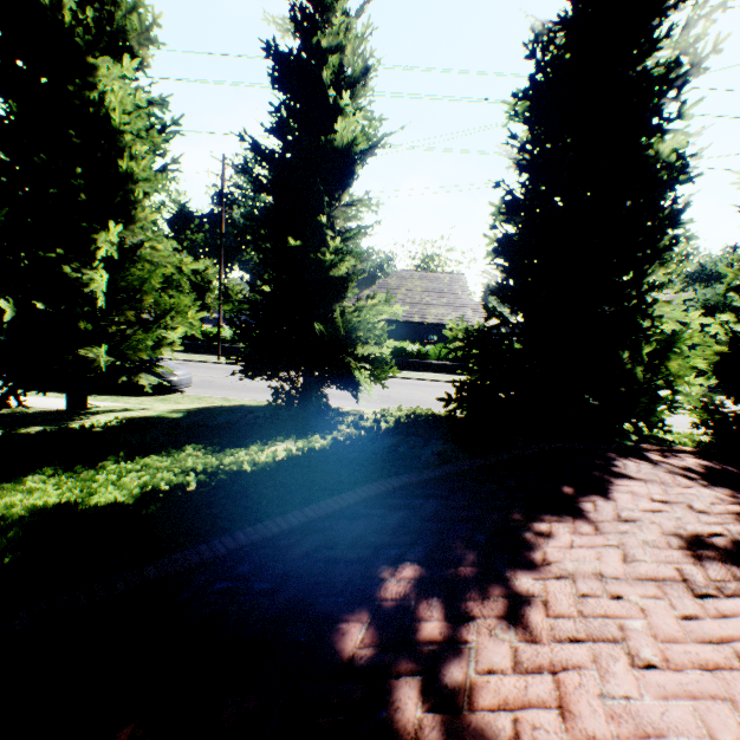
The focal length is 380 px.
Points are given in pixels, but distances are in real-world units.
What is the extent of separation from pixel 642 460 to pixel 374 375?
4934mm

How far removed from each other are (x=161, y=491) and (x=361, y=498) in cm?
201

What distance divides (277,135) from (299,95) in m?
1.07

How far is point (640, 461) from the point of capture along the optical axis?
5377mm

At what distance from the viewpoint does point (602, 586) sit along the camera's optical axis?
2525 millimetres

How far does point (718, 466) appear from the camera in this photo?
19.5 feet

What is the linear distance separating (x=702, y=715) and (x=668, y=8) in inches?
382

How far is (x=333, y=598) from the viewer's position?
87.1 inches

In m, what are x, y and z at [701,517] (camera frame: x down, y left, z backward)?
(1.43, -3.21, -3.69)

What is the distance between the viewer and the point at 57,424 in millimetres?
7026

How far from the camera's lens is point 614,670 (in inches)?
74.4

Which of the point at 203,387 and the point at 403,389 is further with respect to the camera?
the point at 403,389

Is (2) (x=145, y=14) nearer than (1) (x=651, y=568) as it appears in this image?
No

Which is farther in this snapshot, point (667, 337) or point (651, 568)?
point (667, 337)

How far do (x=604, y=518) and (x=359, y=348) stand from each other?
16.6 feet

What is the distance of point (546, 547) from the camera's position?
2.93 metres

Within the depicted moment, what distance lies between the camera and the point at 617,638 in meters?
2.09

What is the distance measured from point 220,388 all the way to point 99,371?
8.24 metres

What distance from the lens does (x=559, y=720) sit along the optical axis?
1621 millimetres

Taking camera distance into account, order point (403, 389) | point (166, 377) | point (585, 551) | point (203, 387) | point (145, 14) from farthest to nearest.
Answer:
point (403, 389) → point (203, 387) → point (166, 377) → point (145, 14) → point (585, 551)

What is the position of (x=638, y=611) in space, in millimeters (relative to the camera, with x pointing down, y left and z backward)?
(1475, -1638, -2321)

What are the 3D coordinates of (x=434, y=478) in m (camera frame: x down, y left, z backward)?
(1.14, -0.68, -4.01)

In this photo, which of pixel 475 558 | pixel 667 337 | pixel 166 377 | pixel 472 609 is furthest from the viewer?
pixel 166 377
